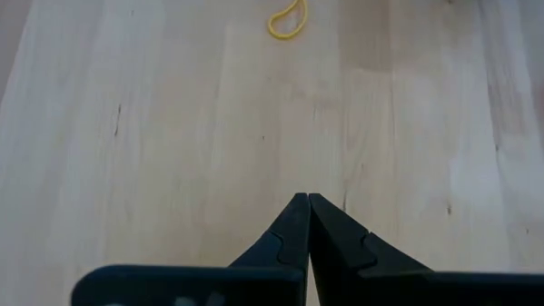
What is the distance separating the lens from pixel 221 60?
226 mm

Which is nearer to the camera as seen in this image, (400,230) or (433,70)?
(400,230)

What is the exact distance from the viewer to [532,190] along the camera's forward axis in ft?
0.795

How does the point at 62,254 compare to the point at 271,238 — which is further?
the point at 62,254

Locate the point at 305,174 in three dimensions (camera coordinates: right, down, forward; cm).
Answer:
(2.4, 1.6, 21.4)

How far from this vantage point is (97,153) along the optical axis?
19.5 centimetres

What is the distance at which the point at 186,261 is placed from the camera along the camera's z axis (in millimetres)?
187

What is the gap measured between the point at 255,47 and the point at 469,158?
7.73 inches

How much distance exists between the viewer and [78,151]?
193mm

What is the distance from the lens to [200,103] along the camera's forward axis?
0.215 m

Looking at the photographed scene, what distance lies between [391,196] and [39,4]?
0.296 m

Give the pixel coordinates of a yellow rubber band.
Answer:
(289, 18)

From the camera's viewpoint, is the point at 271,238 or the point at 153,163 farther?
the point at 153,163

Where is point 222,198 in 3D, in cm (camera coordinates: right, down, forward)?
(-3.4, 3.1, 20.0)

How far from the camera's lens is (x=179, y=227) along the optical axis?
0.191 m

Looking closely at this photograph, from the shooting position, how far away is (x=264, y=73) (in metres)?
0.229

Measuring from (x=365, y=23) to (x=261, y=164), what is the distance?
158 millimetres

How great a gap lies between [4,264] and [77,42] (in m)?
0.153
